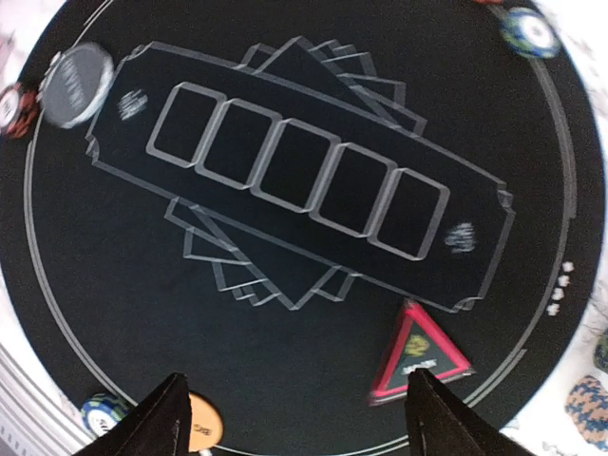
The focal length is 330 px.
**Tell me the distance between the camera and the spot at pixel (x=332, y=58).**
I'd say 17.8cm.

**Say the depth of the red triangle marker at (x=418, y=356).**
17.5cm, roughly.

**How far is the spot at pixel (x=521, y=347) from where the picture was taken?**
Depth: 18.0cm.

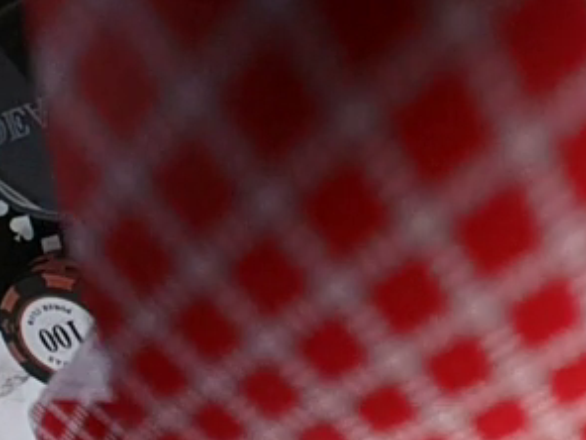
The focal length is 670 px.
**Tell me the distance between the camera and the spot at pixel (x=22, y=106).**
I'd say 16.8cm.

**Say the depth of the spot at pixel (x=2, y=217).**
18.9cm, roughly.

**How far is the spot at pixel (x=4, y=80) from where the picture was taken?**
Depth: 16.6cm.

